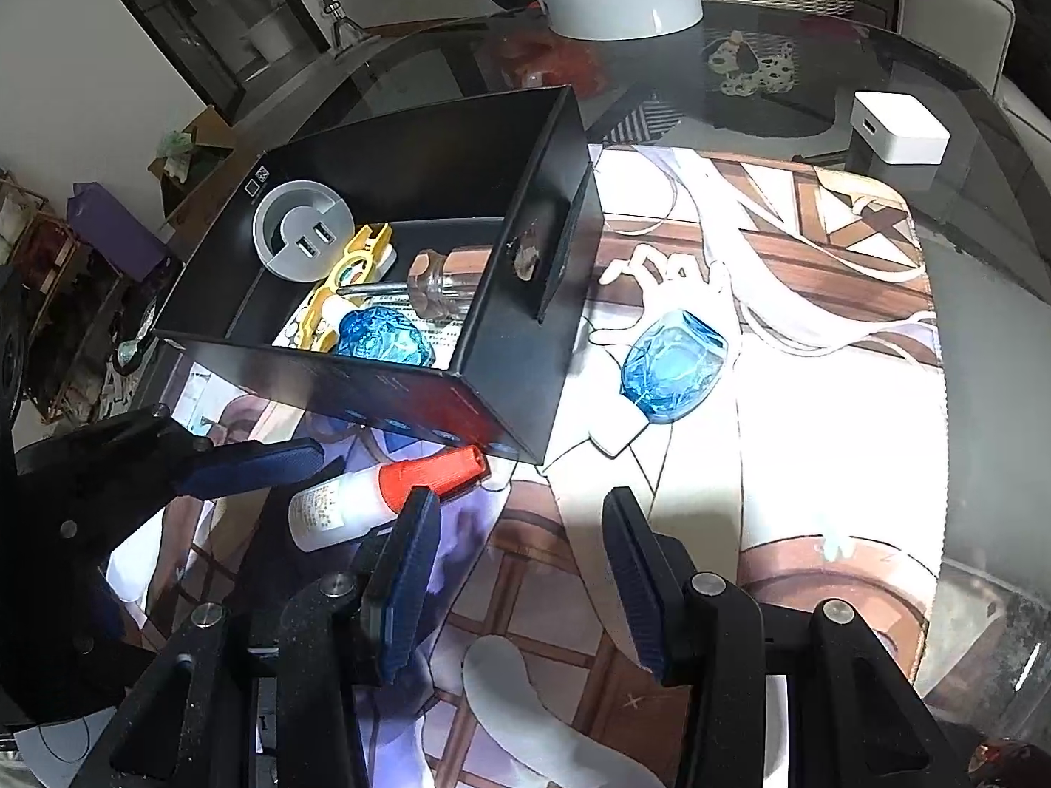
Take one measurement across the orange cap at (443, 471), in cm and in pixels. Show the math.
Physical size: about 3.9 cm
Endpoints: (381, 492), (485, 457)
Apparent size = sqrt((485 - 381)^2 + (492 - 457)^2) = 110 px
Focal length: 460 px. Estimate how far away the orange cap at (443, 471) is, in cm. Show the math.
Depth = focal length * physical size / apparent size = 460 * 3.9 / 110 = 16.3 cm
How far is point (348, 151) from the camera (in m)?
0.190
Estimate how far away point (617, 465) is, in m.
0.151
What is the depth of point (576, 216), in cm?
15.0
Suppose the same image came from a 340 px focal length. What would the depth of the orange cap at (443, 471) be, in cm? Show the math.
Depth = focal length * physical size / apparent size = 340 * 3.9 / 110 = 12.1 cm
